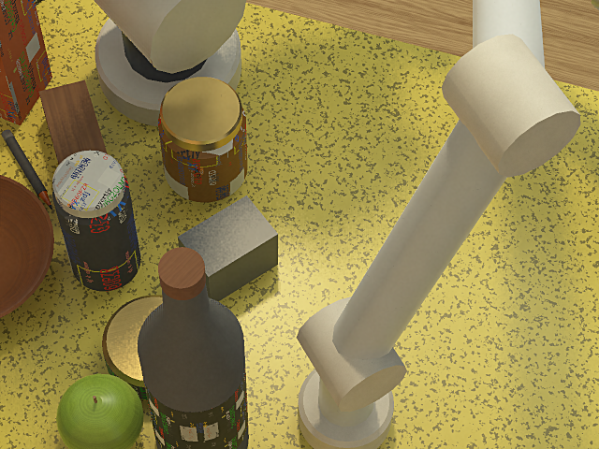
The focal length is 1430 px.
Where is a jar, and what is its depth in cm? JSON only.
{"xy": [96, 220], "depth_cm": 113.6}
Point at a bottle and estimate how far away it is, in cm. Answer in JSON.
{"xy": [193, 362], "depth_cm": 98.1}
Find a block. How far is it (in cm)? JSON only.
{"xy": [233, 247], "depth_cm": 120.4}
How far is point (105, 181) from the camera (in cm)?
113.3
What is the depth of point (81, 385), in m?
1.136
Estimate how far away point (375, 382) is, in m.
1.057
